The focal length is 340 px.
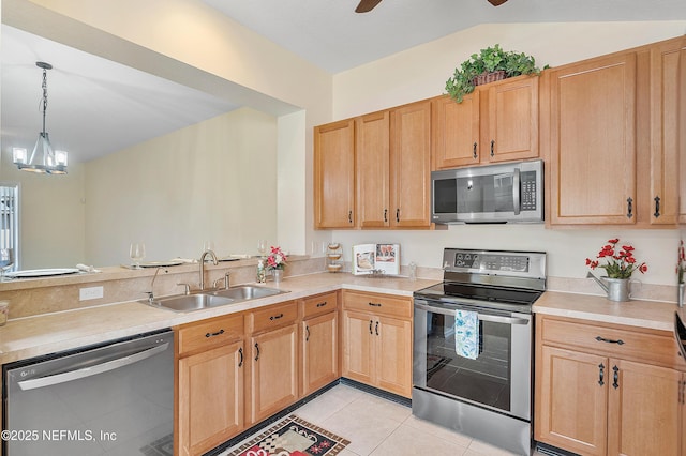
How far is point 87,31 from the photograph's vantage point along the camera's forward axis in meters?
1.89

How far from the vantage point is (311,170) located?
11.2 ft

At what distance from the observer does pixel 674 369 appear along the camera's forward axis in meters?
1.67

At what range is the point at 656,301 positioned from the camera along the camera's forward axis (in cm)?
212

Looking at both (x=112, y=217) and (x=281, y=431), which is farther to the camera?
(x=112, y=217)

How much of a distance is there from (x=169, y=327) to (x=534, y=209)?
7.63ft

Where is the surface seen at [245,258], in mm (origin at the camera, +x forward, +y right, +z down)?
(3061, -882, 278)

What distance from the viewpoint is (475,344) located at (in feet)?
7.17

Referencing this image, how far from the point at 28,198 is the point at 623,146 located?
9445 mm

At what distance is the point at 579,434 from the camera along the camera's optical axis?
6.33 feet

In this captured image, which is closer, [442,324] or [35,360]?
[35,360]

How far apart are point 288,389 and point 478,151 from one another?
2.23m

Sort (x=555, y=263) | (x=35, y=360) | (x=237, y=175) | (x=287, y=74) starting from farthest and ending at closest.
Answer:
1. (x=237, y=175)
2. (x=287, y=74)
3. (x=555, y=263)
4. (x=35, y=360)

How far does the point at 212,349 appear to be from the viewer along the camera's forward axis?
200 centimetres

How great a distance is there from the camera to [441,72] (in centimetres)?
298

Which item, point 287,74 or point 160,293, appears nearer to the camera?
point 160,293

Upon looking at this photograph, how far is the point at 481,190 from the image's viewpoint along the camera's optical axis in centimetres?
243

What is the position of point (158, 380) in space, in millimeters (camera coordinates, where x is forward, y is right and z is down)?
(1748, -961, 794)

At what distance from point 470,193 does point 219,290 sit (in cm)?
204

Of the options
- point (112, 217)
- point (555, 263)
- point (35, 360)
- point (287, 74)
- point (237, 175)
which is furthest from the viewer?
point (112, 217)

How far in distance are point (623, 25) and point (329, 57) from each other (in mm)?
2256

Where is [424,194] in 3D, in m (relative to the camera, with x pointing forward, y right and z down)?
(2.73, 0.66, -0.27)

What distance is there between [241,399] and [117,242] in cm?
602
